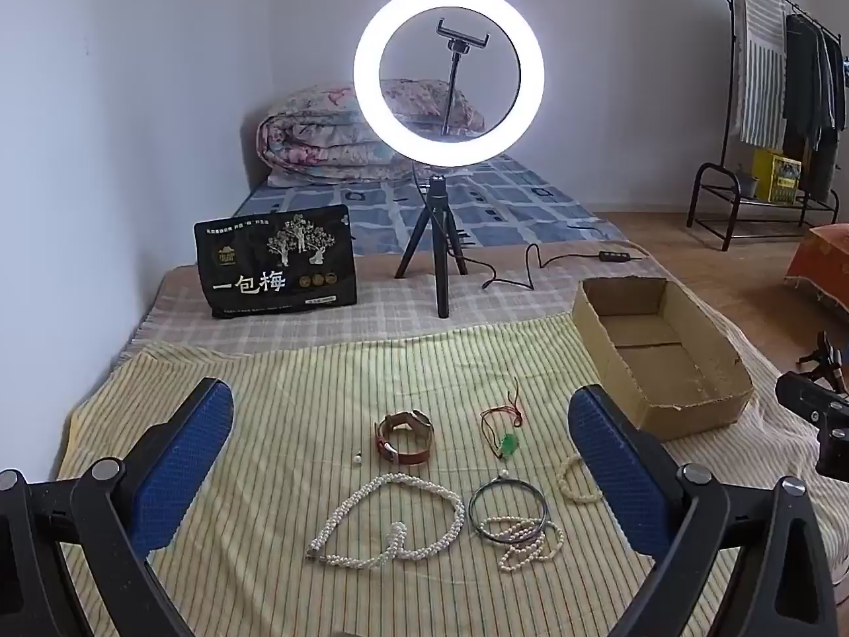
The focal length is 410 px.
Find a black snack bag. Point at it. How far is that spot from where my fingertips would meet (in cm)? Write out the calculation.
Where the fingertips would meet: at (396, 375), depth ≈ 13.1 cm
Black snack bag: at (276, 261), depth ≈ 57.7 cm
Ahead = object depth - fingertip depth = 57.7 - 13.1 = 44.6 cm
Right of the fingertips ≈ -17.6 cm
Down from the fingertips ≈ -4.6 cm
Distance = √(ahead² + right² + down²) = √(44.6² + (-17.6)² + (-4.6)²) = 48.2 cm
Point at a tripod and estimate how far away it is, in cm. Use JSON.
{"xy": [437, 213], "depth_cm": 59.2}
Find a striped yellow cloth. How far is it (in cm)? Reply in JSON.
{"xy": [257, 512], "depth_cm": 30.1}
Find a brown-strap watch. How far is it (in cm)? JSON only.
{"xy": [415, 419], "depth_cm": 38.6}
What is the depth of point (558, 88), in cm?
166.2
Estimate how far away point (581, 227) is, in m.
0.92
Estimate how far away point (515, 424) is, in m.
0.39
